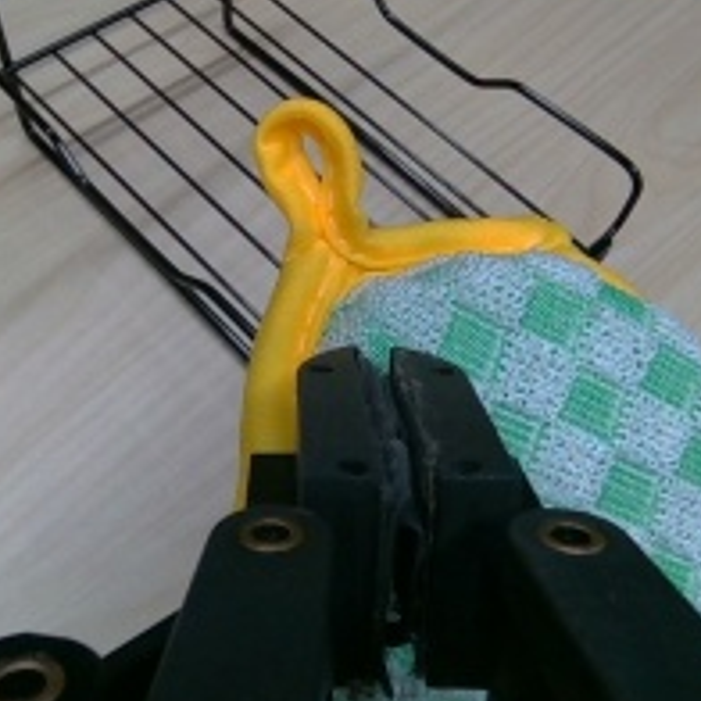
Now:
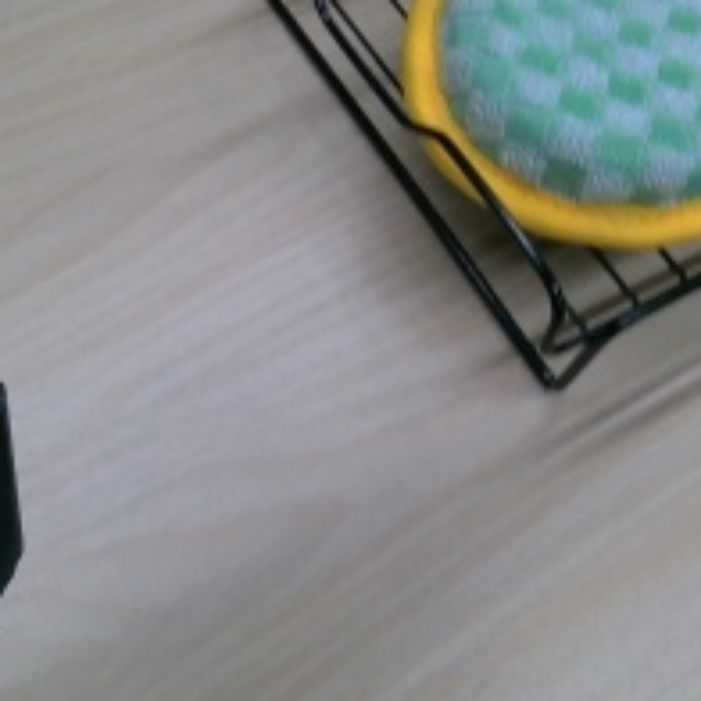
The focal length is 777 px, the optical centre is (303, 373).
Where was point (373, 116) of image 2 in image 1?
[161, 245]
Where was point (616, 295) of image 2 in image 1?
hidden
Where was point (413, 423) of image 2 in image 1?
hidden
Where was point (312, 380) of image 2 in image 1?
[144, 522]
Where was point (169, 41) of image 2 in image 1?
out of view
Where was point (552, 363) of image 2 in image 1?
hidden
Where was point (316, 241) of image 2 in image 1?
[125, 382]
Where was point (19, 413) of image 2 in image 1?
out of view
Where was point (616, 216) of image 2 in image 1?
hidden
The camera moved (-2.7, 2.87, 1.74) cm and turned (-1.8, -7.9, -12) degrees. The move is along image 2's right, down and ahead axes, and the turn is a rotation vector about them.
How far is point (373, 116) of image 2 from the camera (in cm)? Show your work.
Match in image 1: (161, 245)
Lens distortion: small
With the camera's turn undone = (161, 245) rotated by (1.8, 7.9, 12) degrees = (300, 206)
Shift in y = 206 - 116 = 90 px
Pixels from centre = 206 - 373 = -167 px
Depth = (focal length × move down - pixels from centre × move ahead) / shift = (777 × 2.87 - (-167) × 1.74) / 90 = (2229.99 - (-290.58)) / 90 = 2520.57 / 90 = 28.0 cm
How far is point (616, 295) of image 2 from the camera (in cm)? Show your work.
Match in image 1: hidden, so can't triangulate
Depth by eye ≈ 25.0 cm
